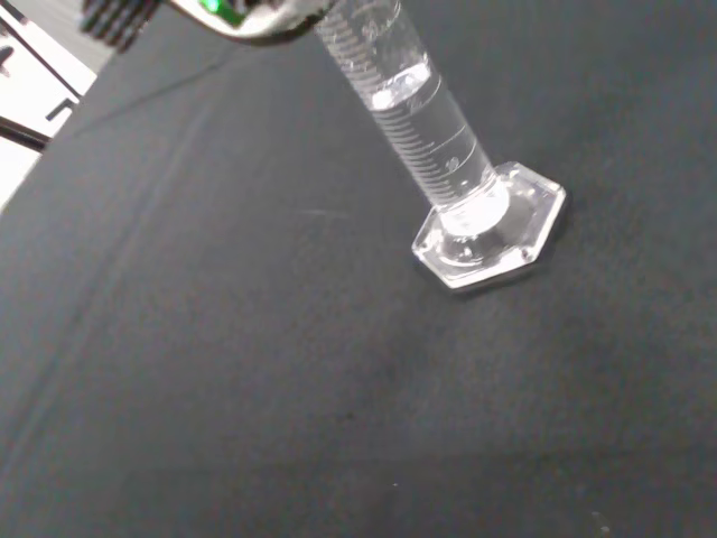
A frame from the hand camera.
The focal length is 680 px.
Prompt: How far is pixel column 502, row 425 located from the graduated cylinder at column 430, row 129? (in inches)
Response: about 3.9 inches

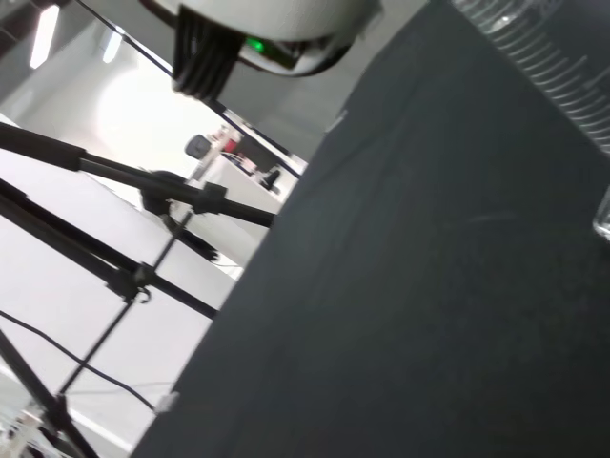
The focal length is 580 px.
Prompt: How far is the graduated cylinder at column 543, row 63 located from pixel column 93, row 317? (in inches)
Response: about 83.2 inches

